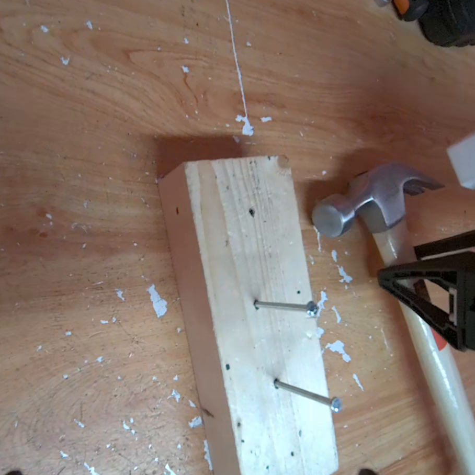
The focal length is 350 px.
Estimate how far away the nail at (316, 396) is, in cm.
19.7
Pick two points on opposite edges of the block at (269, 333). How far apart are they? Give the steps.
True size ≈ 8.5 cm
Endpoints: (190, 348), (316, 325)
Size in the image = √((316 - 190)² + (348 - 325)²) = 128 px
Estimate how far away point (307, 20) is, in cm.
29.8
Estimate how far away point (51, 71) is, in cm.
19.9
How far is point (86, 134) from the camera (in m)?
0.207
